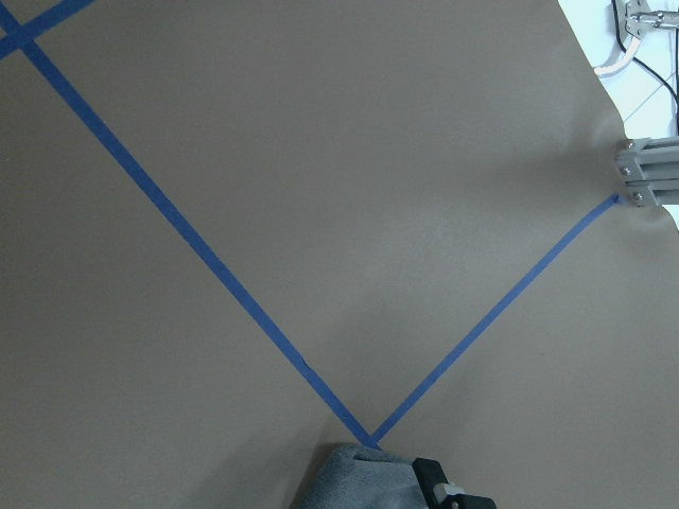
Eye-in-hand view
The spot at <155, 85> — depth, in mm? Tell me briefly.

Seen from the camera, the spot at <155, 85> lies at a depth of 349 millimeters.

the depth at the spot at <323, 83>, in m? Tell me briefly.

The spot at <323, 83> is at a depth of 0.393 meters.

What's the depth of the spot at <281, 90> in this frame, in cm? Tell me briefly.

From the viewpoint of this photo, the spot at <281, 90> is 38.2 centimeters away.

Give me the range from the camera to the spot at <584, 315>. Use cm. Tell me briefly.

Looking through the camera, the spot at <584, 315> is about 51.4 centimeters away.

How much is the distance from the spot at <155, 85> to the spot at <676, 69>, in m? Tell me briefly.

The real-world distance between the spot at <155, 85> and the spot at <676, 69> is approximately 0.688 meters.

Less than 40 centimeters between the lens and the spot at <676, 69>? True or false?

False.

